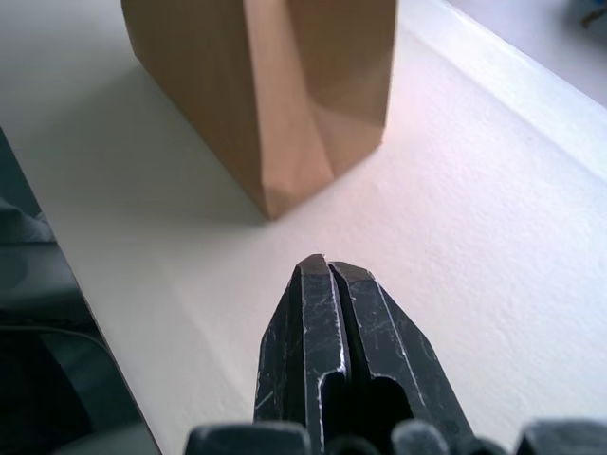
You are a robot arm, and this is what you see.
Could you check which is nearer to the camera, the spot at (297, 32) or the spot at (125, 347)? The spot at (297, 32) is closest.
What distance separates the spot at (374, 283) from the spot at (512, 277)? ~14.8 cm
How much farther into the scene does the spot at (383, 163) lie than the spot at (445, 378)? 17.0 cm farther.
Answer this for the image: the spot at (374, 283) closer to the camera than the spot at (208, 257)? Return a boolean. True
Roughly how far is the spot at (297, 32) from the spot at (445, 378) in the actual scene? Just about 14.4 cm.
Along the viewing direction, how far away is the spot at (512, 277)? 19.0 cm.
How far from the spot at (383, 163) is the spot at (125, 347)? That's roughly 17.8 cm.
